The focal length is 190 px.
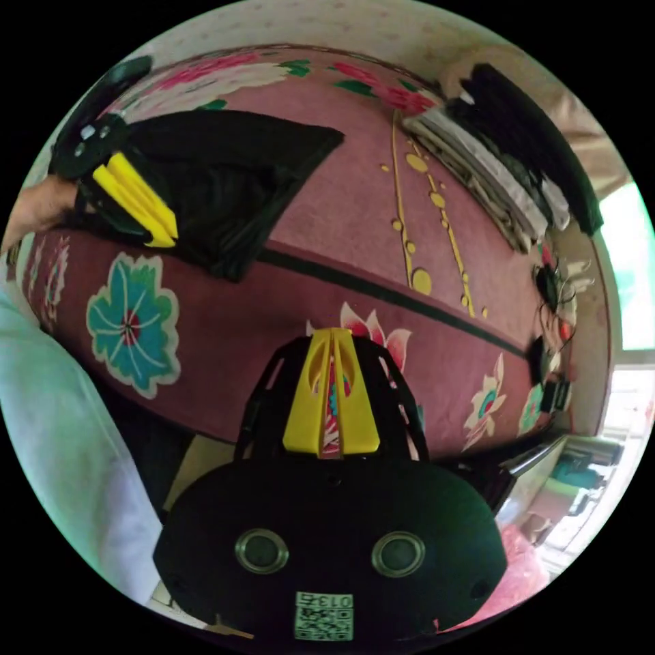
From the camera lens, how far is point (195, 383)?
18.6 cm

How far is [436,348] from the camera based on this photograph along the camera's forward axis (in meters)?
0.246

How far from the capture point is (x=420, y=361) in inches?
9.45

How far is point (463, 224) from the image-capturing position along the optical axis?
28.0cm

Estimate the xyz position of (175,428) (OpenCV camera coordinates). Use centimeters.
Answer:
(-20.1, 12.5, 18.2)

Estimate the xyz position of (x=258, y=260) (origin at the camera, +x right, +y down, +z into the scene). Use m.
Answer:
(-0.080, -0.082, 0.202)

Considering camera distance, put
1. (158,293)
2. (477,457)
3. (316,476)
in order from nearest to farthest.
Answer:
1. (316,476)
2. (158,293)
3. (477,457)

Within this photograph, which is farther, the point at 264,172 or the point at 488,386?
the point at 488,386

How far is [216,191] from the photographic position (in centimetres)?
18.0

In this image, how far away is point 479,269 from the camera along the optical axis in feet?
0.914

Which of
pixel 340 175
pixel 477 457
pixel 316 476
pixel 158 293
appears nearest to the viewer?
pixel 316 476

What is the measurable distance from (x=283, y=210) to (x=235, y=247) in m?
0.076

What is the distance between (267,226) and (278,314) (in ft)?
0.334

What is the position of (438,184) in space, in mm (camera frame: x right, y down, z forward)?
(221, -297, 278)

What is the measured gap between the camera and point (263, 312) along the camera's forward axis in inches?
7.98

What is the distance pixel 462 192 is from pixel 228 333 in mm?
523

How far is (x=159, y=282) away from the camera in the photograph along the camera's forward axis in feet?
0.572

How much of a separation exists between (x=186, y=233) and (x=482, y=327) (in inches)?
18.17

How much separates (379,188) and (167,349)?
372 mm

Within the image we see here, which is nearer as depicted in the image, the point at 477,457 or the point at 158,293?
the point at 158,293

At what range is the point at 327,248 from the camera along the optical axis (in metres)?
0.220

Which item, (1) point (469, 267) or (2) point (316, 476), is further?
(1) point (469, 267)

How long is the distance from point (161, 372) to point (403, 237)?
371 millimetres
